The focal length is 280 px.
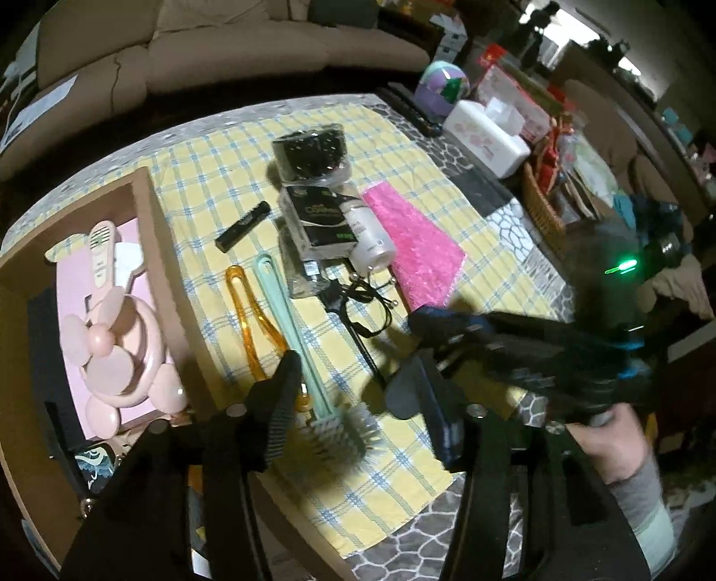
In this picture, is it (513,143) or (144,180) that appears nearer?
(144,180)

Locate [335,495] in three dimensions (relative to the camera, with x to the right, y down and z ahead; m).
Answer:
(-0.017, 0.173, 0.183)

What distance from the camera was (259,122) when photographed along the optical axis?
0.355m

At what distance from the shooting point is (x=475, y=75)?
48.3 cm

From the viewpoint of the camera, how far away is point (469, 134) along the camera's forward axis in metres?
0.446

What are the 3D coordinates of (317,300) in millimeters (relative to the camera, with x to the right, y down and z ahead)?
(-36, 12, 261)

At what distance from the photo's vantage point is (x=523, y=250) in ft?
1.326

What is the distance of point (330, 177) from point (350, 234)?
7.6 centimetres

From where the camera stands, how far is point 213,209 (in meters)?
0.268

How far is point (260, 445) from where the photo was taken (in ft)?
0.216

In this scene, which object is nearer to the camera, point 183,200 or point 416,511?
point 416,511

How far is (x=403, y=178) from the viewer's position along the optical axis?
0.382 m

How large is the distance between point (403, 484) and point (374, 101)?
649 millimetres

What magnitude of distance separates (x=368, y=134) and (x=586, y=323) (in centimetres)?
41.1

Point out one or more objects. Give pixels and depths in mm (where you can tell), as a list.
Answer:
- woven wicker basket [543,209]: 389 mm
- long brown fabric sofa [223,48]

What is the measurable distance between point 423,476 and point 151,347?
0.250 meters

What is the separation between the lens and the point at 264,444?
0.218 feet

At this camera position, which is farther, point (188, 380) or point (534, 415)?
point (534, 415)
